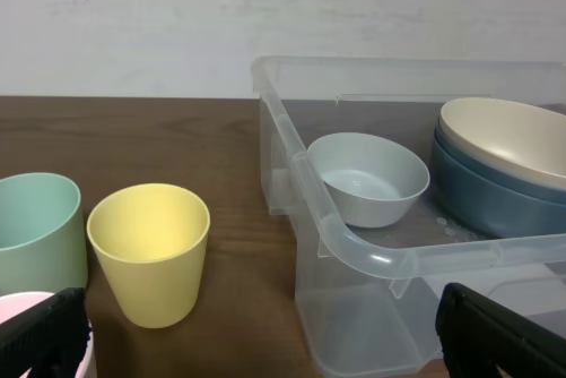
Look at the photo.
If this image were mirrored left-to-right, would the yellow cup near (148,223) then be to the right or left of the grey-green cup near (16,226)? Left
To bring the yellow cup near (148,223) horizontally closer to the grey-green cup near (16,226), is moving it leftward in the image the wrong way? No
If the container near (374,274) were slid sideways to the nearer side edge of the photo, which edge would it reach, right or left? Right
